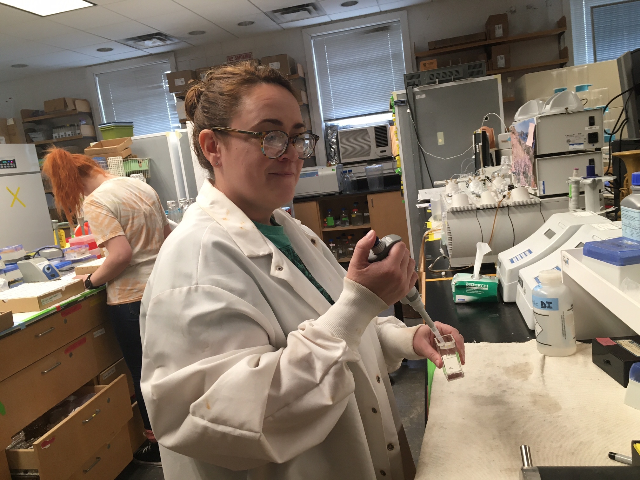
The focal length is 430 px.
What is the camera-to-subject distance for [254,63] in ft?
2.95

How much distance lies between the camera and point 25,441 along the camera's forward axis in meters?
1.77

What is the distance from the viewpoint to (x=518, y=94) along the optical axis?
4578mm

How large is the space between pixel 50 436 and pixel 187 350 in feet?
4.63

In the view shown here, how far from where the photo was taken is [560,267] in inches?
44.6

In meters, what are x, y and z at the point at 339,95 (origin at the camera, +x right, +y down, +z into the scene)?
(0.24, -1.83, 5.45)

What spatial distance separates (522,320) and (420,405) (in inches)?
48.3

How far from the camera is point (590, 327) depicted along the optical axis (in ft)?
3.35

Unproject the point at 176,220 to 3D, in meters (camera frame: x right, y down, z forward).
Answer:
(-1.30, -0.17, 3.93)

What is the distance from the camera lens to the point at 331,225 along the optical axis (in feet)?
16.6

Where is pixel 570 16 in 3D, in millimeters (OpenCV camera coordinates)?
(2683, -2400, 4637)

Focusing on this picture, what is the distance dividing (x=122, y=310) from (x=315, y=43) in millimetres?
4393

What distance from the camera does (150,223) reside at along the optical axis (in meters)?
2.14

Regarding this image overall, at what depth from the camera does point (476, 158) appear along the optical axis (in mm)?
3143

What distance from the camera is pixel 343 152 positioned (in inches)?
194

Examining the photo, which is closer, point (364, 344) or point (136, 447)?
point (364, 344)

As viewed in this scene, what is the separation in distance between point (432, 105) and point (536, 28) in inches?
84.5

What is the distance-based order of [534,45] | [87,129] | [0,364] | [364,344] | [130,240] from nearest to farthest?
1. [364,344]
2. [0,364]
3. [130,240]
4. [534,45]
5. [87,129]

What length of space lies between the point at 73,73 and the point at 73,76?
0.14ft

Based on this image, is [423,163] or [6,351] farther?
[423,163]

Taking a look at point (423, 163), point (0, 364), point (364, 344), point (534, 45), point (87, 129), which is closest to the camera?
point (364, 344)

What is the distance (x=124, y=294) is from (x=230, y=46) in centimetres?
431

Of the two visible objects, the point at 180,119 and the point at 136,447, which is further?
the point at 180,119
